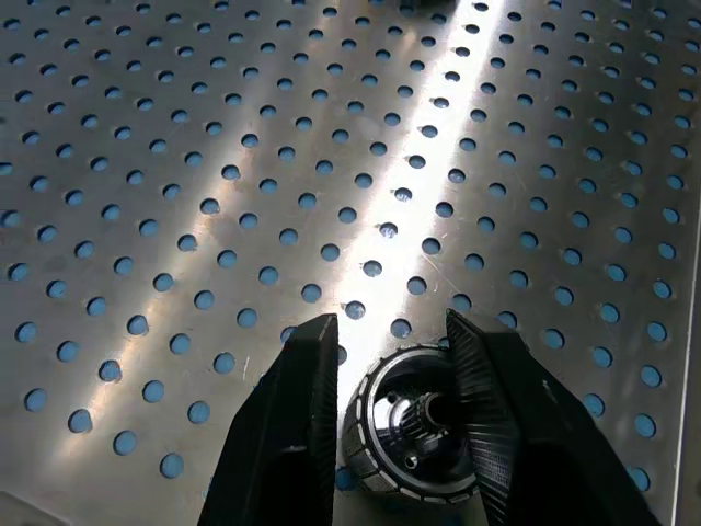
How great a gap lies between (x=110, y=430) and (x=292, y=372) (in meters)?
0.082

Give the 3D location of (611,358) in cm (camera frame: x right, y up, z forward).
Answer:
(8.2, -3.0, 13.6)

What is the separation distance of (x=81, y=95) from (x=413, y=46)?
140 mm

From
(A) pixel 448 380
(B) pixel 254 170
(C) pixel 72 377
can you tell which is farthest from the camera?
(B) pixel 254 170

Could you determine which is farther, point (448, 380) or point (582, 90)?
point (582, 90)

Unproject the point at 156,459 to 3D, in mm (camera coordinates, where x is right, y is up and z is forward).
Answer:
(-56, -55, 122)

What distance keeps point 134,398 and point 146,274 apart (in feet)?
0.131

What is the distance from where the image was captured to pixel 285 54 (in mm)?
184

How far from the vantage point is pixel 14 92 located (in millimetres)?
174

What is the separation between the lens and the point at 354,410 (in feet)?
0.368

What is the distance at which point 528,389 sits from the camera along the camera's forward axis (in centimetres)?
6.9

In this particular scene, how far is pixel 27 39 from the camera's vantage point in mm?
185

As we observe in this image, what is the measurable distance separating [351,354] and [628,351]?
3.49 inches

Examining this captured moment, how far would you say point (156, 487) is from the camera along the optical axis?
11.9 centimetres

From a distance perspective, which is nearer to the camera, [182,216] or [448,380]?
[448,380]

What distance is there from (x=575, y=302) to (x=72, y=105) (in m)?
0.204

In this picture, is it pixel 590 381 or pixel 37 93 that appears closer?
pixel 590 381

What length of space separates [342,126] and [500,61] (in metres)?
0.080

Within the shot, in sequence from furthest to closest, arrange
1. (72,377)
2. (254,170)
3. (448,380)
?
(254,170)
(72,377)
(448,380)

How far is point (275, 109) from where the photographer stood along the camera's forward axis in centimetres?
17.3

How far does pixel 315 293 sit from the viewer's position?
0.143 metres

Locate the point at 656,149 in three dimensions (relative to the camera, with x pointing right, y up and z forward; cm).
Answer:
(12.1, 4.6, 17.0)

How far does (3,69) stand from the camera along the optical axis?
0.179 metres
